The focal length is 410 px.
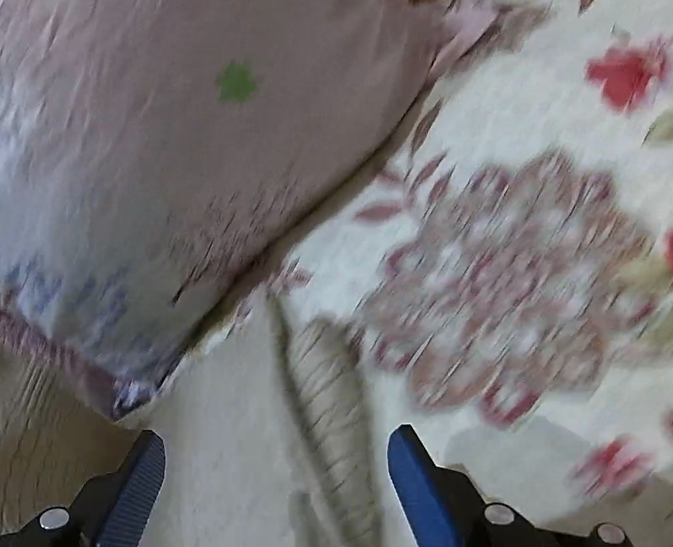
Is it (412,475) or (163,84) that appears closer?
(412,475)

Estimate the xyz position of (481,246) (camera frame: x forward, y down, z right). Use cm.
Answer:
(18.0, -1.3, 6.6)

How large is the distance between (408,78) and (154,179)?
16.7cm

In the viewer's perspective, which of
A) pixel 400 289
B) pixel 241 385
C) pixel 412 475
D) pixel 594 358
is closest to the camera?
pixel 412 475

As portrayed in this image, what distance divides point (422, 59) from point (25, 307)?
338 mm

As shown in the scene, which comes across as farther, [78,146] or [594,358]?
[78,146]

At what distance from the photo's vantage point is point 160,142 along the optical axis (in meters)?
0.203

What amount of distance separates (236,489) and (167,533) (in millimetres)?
95

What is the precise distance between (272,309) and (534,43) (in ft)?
0.801

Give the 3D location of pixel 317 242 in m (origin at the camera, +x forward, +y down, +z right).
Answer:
(0.260, -0.019, -0.012)

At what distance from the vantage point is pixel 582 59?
177mm

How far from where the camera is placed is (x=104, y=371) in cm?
29.7

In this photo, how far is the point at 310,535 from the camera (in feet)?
0.539

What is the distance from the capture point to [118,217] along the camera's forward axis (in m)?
0.221

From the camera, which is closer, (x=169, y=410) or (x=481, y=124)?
(x=481, y=124)

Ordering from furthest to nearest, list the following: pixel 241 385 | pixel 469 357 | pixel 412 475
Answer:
pixel 241 385 > pixel 469 357 > pixel 412 475

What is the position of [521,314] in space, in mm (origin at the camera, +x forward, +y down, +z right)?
(152, 14, 74)

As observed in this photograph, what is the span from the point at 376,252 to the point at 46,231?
20.7 centimetres

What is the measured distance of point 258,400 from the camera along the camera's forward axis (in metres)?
0.233

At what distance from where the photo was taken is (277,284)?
27.0 cm

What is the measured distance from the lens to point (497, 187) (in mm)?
187

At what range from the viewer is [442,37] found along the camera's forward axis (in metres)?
0.259

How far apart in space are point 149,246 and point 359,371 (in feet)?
0.489
